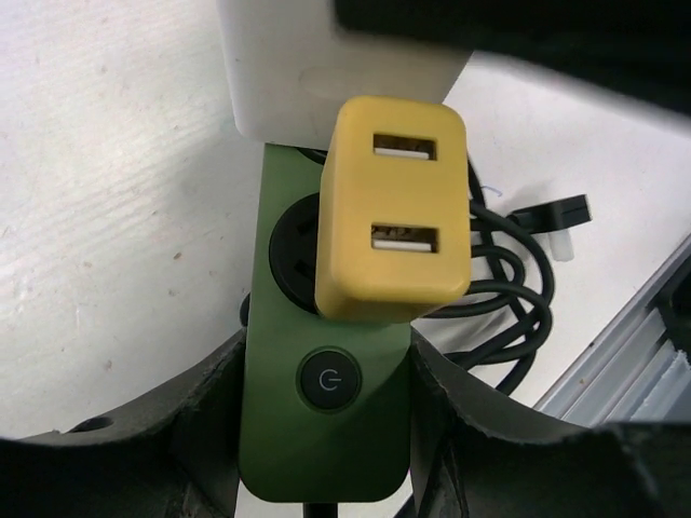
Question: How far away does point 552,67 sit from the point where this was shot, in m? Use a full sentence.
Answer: Along the camera's viewing axis, point 552,67 is 0.061 m out.

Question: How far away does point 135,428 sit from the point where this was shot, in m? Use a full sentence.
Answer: Along the camera's viewing axis, point 135,428 is 0.067 m out.

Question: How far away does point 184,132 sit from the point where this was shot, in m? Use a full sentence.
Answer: Along the camera's viewing axis, point 184,132 is 0.180 m out.

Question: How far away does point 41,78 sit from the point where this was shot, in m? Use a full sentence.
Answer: Along the camera's viewing axis, point 41,78 is 0.158 m out.

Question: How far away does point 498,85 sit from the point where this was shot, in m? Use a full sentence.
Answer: Along the camera's viewing axis, point 498,85 is 0.262 m out.

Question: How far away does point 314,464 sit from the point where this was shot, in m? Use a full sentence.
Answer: Along the camera's viewing axis, point 314,464 is 0.106 m out.

